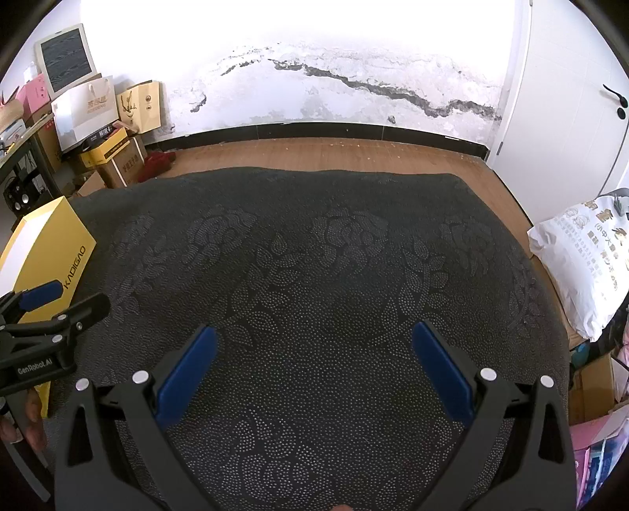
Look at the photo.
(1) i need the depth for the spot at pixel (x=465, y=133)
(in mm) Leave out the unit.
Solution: 1241
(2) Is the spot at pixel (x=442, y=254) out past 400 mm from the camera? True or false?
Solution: False.
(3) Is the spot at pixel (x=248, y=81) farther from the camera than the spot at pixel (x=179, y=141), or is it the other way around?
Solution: spot at pixel (x=179, y=141)
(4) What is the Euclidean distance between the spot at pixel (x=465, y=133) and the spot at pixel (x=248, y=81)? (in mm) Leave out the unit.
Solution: 1432
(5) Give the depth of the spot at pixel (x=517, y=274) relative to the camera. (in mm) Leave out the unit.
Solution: 233
